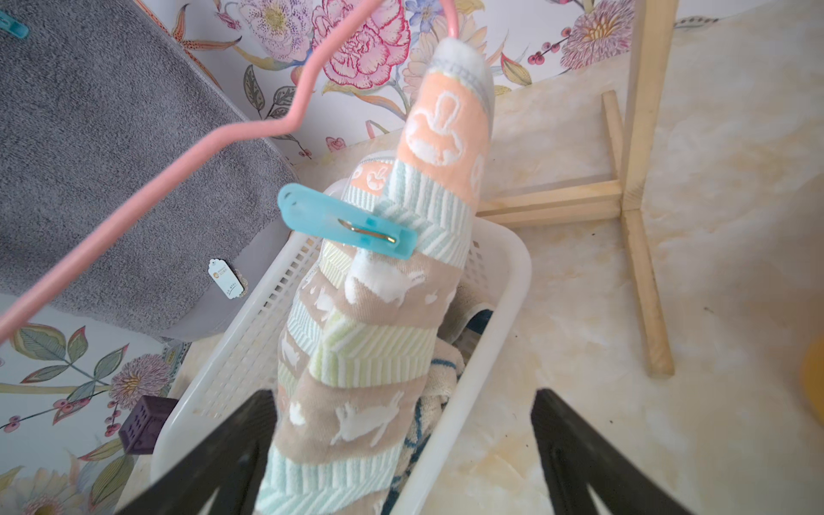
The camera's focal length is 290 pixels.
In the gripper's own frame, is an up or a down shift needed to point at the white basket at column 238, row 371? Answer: down
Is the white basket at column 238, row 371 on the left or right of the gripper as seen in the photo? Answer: left
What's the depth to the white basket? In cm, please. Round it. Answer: 32
